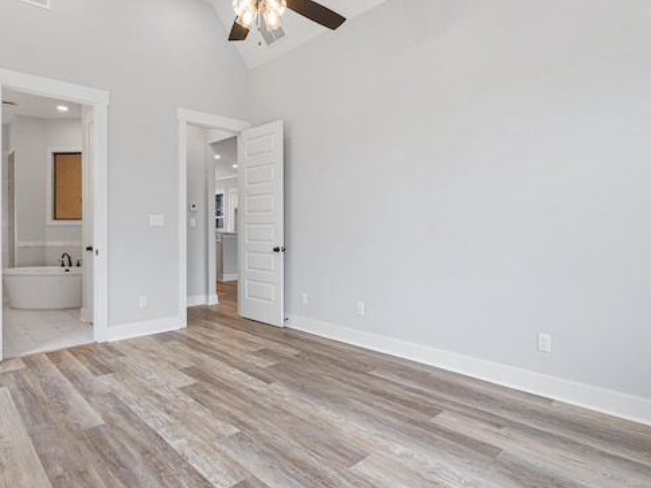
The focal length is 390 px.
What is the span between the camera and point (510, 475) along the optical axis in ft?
6.41

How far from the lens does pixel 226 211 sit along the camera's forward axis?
40.7 feet

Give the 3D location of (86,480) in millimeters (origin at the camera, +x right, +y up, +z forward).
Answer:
(-1099, -1086, 1721)

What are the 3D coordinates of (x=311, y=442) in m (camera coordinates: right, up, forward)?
(-0.08, -1.09, 2.14)

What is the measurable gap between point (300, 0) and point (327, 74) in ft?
5.87

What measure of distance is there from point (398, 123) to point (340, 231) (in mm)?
1230

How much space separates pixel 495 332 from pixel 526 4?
95.5 inches

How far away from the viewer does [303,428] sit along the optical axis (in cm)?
229

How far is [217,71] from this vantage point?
187 inches

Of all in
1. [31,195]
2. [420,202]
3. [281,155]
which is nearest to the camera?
[420,202]

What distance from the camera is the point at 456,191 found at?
10.9 ft

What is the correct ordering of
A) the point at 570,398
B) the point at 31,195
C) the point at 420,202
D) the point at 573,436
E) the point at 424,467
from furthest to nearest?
1. the point at 31,195
2. the point at 420,202
3. the point at 570,398
4. the point at 573,436
5. the point at 424,467

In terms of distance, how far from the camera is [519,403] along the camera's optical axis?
277 centimetres

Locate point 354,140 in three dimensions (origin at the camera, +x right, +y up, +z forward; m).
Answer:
(0.28, 1.06, 4.01)

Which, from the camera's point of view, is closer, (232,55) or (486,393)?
(486,393)

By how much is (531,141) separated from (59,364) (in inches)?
163

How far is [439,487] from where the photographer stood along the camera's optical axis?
183 centimetres

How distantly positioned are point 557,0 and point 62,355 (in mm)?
4846

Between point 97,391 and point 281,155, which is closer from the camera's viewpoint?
point 97,391

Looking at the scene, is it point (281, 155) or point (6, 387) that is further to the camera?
point (281, 155)

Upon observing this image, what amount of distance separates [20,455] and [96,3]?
13.1ft

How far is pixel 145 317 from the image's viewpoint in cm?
414

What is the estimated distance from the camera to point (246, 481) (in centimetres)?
178
